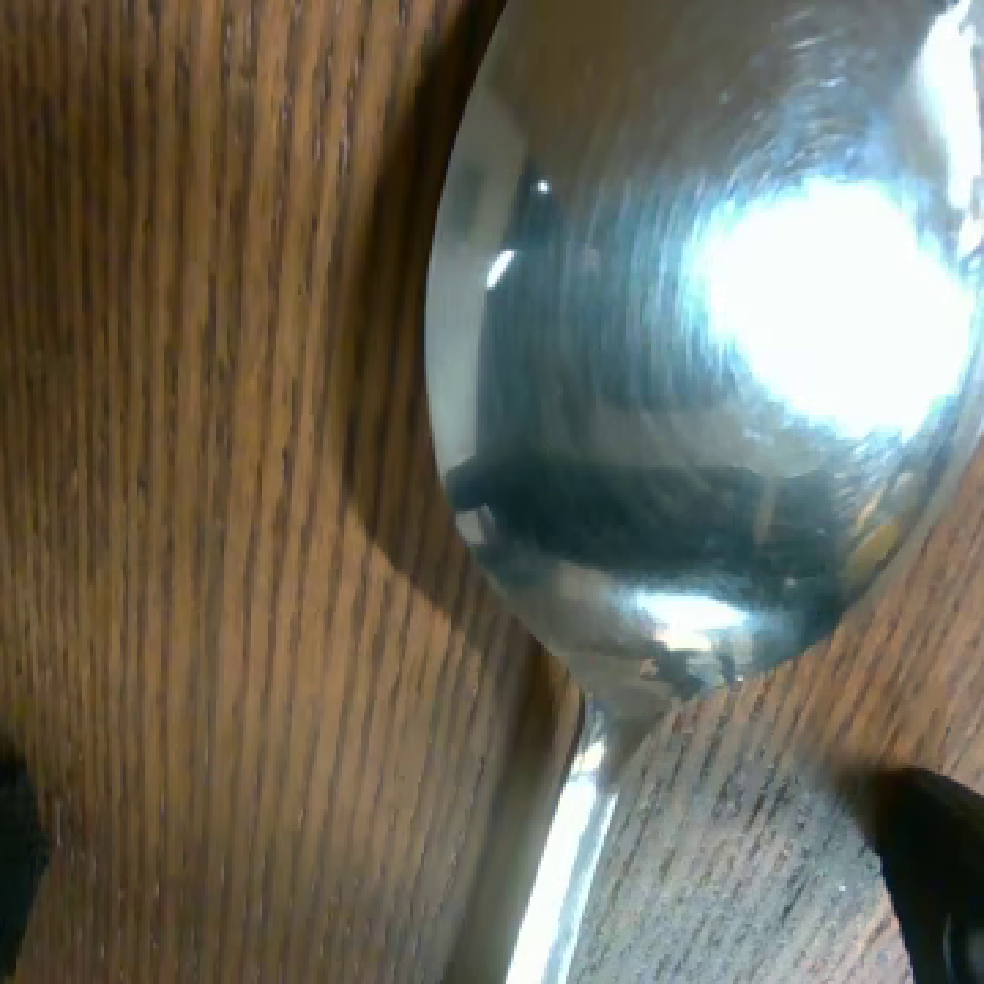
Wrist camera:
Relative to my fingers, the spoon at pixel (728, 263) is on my right.
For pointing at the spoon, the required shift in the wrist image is up.
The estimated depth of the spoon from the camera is 6.1 cm.
